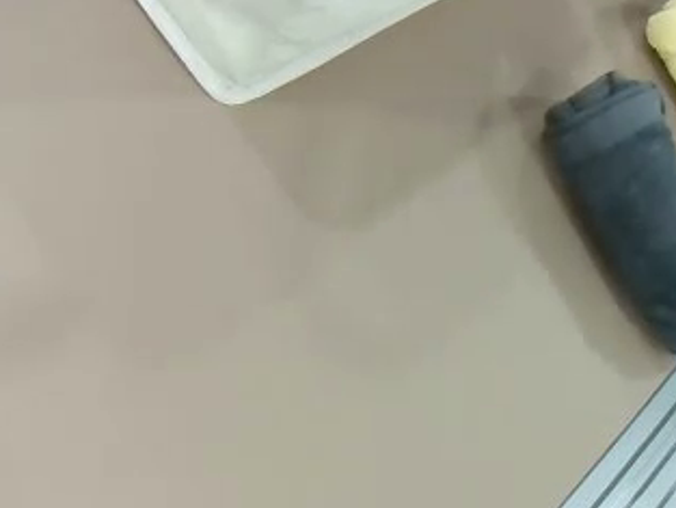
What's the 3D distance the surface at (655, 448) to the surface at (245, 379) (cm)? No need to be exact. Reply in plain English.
Roughly 48cm.
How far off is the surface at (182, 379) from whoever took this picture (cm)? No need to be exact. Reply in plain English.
The surface at (182, 379) sits about 39cm away.
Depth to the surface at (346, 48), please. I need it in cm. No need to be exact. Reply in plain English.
47cm, roughly.
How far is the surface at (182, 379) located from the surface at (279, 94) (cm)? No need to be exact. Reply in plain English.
17cm
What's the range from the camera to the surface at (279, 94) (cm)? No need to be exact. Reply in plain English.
45cm.
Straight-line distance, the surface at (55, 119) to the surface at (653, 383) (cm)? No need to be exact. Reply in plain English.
About 43cm, straight-line.
